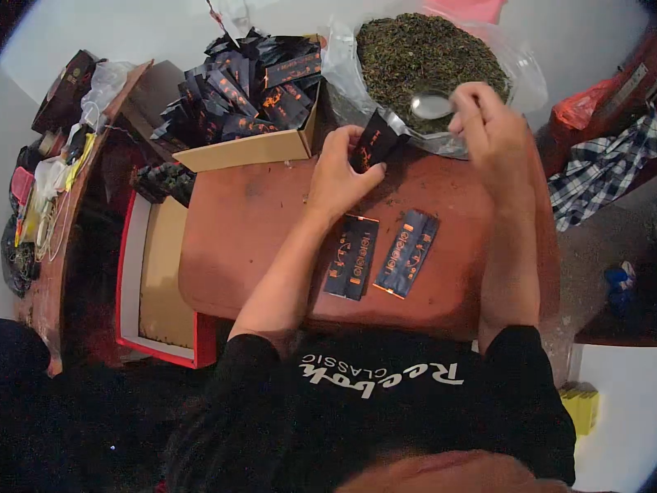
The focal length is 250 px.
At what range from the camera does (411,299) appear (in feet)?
1.219

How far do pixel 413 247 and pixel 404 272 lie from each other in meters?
0.040

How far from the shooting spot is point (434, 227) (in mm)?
377

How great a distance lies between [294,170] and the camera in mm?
445

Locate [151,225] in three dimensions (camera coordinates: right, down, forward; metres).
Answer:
(-0.587, -0.068, 0.682)

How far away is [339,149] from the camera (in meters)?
0.321

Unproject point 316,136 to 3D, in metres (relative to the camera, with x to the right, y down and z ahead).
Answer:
(-0.024, -0.206, 0.446)

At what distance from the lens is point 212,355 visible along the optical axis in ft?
1.486

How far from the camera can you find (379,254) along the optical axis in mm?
390

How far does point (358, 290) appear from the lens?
14.58 inches

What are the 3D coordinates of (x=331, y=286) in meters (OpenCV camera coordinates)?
(0.005, 0.060, 0.375)

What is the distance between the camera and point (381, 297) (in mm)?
380

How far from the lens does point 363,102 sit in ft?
1.103
